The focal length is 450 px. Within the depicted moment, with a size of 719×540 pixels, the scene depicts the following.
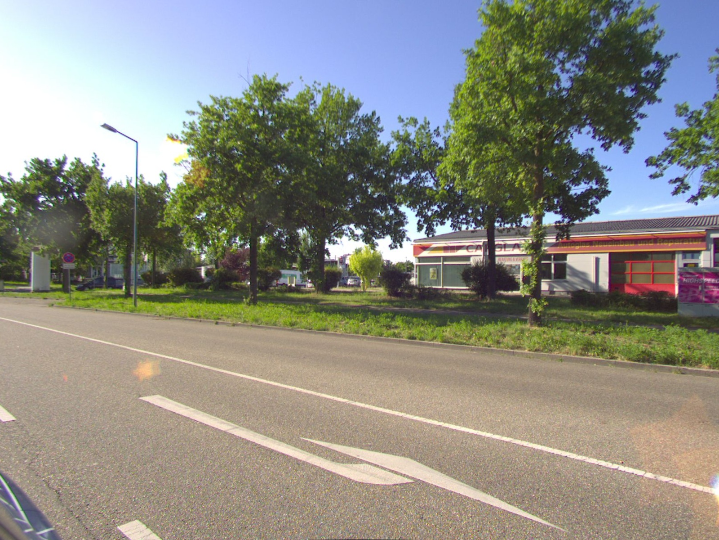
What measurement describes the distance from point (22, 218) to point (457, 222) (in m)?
30.3

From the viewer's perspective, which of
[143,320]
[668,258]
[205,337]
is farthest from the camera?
[668,258]

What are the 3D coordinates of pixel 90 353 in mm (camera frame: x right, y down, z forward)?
(-5582, 1680, 9403)

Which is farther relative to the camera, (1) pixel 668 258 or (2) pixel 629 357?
(1) pixel 668 258

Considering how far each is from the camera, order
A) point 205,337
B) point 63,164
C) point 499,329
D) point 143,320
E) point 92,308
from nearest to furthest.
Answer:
point 499,329 < point 205,337 < point 143,320 < point 92,308 < point 63,164

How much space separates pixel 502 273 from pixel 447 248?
1349cm

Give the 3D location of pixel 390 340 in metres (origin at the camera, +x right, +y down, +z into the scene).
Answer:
(0.82, 1.82, 11.92)

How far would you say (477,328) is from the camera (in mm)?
12102

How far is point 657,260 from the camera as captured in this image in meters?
26.7

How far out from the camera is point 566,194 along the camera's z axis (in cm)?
1884

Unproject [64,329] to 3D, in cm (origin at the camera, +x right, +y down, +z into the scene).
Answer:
(-932, 181, 1426)

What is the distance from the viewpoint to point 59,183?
1332 inches

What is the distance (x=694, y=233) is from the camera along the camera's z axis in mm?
25317

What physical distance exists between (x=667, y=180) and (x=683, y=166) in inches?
26.4

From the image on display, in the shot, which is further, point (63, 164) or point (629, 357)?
point (63, 164)

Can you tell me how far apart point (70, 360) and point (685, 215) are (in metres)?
37.4

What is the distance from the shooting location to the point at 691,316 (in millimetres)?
15105

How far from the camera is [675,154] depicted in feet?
54.6

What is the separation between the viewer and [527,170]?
11825mm

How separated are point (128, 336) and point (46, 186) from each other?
26.8m

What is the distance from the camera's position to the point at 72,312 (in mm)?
22702

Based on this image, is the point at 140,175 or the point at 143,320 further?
the point at 140,175

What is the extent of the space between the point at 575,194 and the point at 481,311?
7290 millimetres
